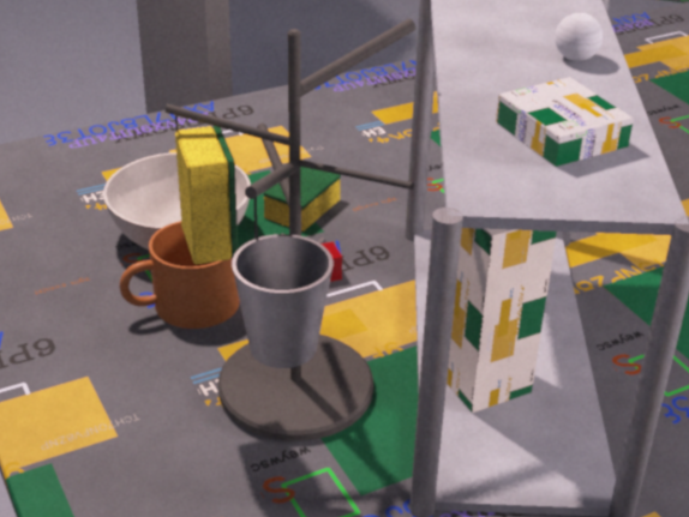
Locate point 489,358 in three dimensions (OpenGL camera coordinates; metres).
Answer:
(0.134, -0.093, -1.050)

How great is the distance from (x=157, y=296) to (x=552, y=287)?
1.419ft

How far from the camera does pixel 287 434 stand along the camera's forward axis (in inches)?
41.46

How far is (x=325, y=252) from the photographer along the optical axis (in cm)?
91.1

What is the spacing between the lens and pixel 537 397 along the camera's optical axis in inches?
43.44

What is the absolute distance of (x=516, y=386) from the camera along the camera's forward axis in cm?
109.2

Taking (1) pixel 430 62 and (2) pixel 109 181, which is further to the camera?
(2) pixel 109 181

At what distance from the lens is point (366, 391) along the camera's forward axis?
1100mm

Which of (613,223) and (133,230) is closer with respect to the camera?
(613,223)

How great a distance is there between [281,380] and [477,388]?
19.2 cm

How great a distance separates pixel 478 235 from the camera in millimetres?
987

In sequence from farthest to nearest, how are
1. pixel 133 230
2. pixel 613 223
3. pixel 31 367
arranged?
pixel 133 230
pixel 31 367
pixel 613 223

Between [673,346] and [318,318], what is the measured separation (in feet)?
0.913

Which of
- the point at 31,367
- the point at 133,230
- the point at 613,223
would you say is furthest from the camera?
the point at 133,230

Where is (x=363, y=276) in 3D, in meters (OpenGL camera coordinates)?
(0.021, -0.020, -1.280)

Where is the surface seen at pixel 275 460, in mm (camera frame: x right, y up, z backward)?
(-64, -186, -1041)

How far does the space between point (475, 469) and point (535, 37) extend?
411 mm

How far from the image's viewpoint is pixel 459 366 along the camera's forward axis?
1083mm

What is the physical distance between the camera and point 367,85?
5.497 ft

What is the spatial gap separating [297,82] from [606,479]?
0.449m

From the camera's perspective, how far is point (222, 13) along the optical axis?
7.752ft

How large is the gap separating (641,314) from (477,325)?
28.8 centimetres
